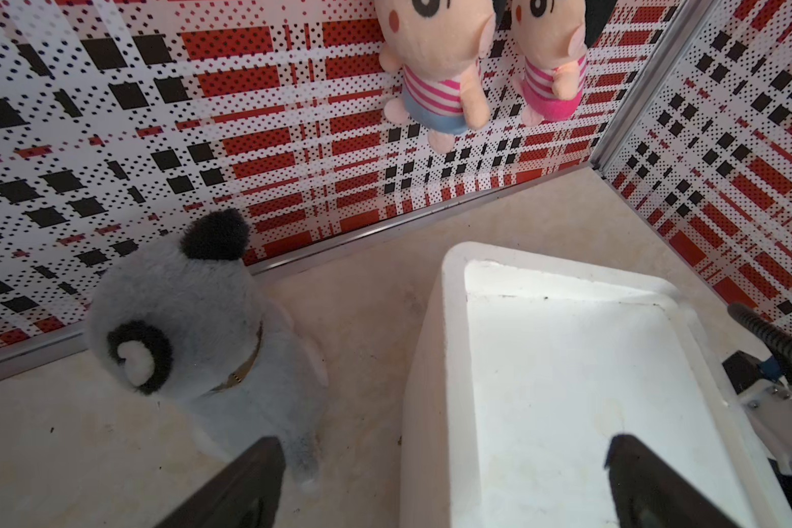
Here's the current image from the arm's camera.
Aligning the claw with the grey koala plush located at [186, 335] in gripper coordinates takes 17.4 cm to the left and 5.9 cm down.
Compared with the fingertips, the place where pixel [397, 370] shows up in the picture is higher.
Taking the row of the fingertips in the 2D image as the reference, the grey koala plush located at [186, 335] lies above it.
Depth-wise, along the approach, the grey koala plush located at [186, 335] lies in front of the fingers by 12.2 cm.
